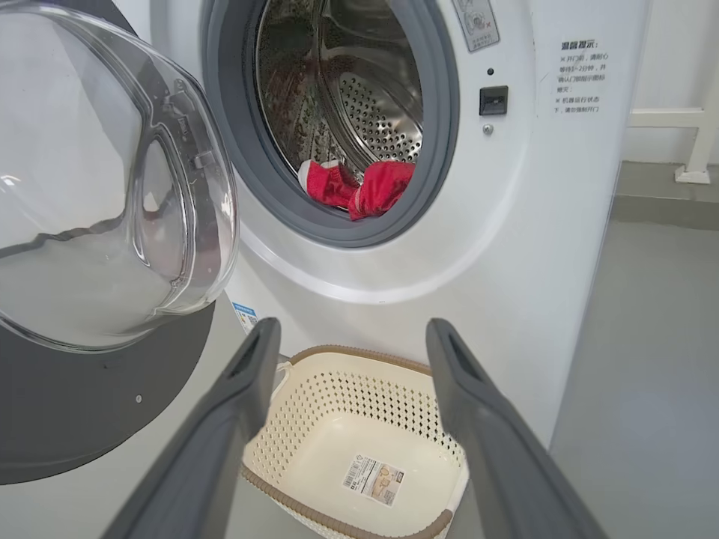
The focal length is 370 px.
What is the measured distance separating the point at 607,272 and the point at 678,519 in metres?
0.53

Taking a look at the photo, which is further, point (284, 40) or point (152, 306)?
point (284, 40)

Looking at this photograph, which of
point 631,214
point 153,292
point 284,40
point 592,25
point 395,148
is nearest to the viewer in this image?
point 592,25

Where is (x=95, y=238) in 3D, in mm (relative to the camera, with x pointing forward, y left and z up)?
(262, 195, 23)

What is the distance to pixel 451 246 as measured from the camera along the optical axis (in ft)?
1.33

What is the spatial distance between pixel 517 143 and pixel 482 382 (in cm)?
29.0

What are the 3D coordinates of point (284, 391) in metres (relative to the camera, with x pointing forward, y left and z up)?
(0.533, 0.114, -0.183)

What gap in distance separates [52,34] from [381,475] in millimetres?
588

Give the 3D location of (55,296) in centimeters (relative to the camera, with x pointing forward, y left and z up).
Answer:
(24.4, 21.5, -1.8)

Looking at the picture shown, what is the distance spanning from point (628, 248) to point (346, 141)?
0.71 m

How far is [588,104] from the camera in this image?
0.27 metres

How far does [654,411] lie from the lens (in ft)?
1.79

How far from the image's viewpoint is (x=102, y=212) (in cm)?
26.6

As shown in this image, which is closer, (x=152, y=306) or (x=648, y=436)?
(x=152, y=306)

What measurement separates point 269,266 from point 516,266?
368 millimetres

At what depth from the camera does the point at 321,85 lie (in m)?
0.79

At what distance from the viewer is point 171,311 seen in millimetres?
320

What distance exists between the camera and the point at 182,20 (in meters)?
0.44

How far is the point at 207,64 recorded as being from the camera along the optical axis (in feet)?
1.50

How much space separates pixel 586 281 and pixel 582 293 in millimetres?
14

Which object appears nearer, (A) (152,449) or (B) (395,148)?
(A) (152,449)

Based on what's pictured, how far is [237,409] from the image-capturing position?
0.07 m

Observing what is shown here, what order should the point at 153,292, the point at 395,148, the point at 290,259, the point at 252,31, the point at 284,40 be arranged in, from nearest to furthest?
the point at 153,292
the point at 252,31
the point at 290,259
the point at 284,40
the point at 395,148
